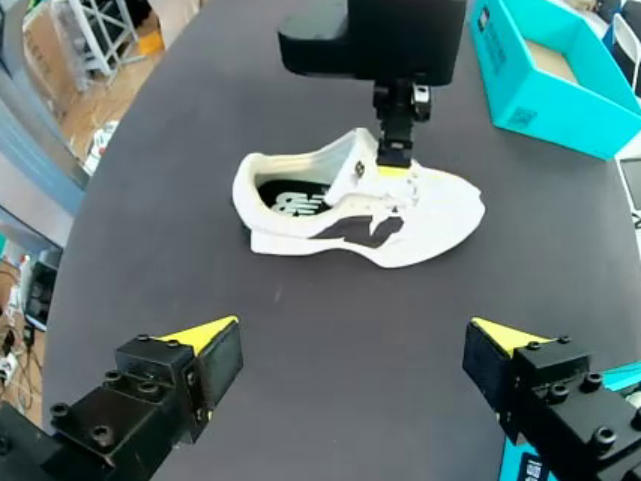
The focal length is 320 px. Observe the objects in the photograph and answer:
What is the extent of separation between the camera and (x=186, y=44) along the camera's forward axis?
0.518 meters

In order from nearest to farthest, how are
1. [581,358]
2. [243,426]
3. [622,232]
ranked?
[581,358]
[243,426]
[622,232]

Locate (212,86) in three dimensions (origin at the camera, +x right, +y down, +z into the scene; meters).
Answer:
(-0.191, -0.255, 0.471)

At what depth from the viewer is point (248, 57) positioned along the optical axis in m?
0.496

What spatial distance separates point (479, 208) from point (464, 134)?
0.168 meters

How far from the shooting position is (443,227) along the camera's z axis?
13.18 inches

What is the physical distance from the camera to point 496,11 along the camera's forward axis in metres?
0.406

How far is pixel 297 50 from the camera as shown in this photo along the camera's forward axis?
0.536 feet

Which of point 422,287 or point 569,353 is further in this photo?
point 422,287

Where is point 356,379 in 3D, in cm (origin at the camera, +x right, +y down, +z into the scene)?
(3.6, 15.5, 32.7)

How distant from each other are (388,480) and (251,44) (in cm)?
71.9

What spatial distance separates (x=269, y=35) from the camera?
0.521 m

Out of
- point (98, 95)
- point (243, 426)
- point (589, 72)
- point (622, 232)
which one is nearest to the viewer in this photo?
point (243, 426)

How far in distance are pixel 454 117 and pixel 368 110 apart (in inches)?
5.62

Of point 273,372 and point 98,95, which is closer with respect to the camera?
point 273,372

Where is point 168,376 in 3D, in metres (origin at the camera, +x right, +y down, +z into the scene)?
(-0.040, 0.036, 0.070)

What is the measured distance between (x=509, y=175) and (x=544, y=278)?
169 mm

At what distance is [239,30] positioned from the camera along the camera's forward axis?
529mm

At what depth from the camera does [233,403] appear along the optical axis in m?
0.316

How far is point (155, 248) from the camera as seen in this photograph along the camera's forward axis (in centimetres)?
37.6

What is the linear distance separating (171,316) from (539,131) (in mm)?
625

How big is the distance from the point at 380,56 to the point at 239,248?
0.283 m

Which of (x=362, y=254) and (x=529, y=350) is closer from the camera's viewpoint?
(x=529, y=350)
